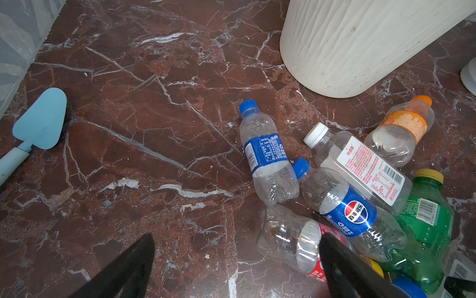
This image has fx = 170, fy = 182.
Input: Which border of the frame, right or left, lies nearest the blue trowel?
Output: left
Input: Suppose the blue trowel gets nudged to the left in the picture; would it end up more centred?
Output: no
